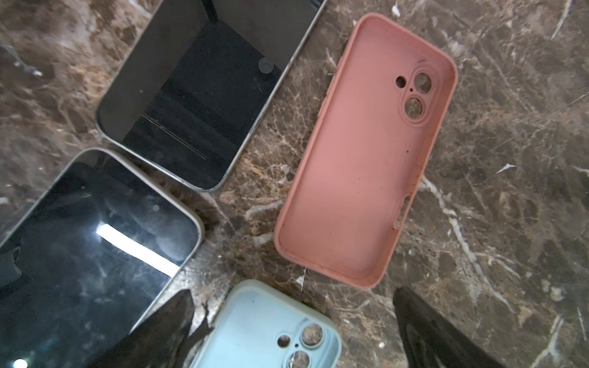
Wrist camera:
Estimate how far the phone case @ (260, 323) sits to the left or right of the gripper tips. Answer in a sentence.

The side offset from the fingertips to the phone case @ (260, 323) works out to 1.9 cm left.

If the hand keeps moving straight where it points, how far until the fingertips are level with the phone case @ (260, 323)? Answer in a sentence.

The remaining forward travel before the fingers are even with the phone case @ (260, 323) is 1.3 cm.

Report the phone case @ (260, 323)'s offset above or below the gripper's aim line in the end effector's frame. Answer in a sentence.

The up/down offset of the phone case @ (260, 323) from the tool axis, in the end effector's frame, is 4.0 cm down.

